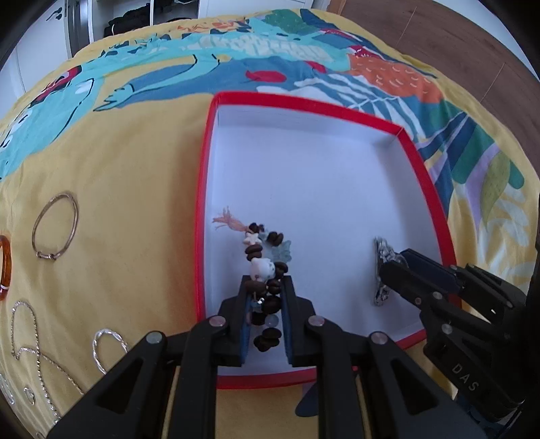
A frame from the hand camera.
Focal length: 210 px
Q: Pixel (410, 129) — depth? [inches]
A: Estimated at 10.2 inches.
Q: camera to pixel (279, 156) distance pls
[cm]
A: That's 17.5 centimeters.
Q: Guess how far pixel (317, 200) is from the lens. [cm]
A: I'd say 16.5 centimeters.
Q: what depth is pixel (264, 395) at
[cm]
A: Looks like 9.6 centimeters.
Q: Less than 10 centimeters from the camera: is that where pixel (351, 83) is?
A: no
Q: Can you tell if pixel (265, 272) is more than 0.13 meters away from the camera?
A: no
